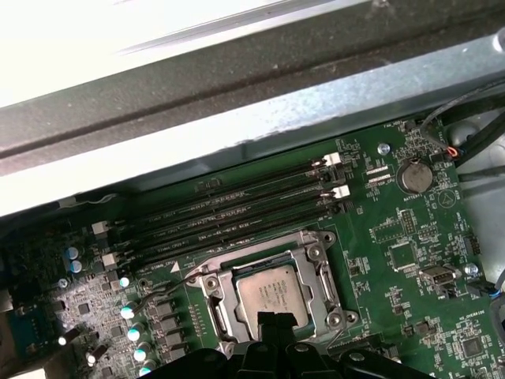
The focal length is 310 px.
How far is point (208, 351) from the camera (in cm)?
10.4
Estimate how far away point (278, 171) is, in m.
0.204
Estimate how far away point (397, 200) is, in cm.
20.8
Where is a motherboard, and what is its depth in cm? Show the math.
Position in the image: (344, 233)
Edges: (17, 351), (477, 242)
Span in the image = √((477 - 17)² + (351 - 242)²) = 473 px
Real span ≈ 30.3 cm
Distance = focal length × real span / span in the image = 310 × 30.3 / 473 = 19.9 cm
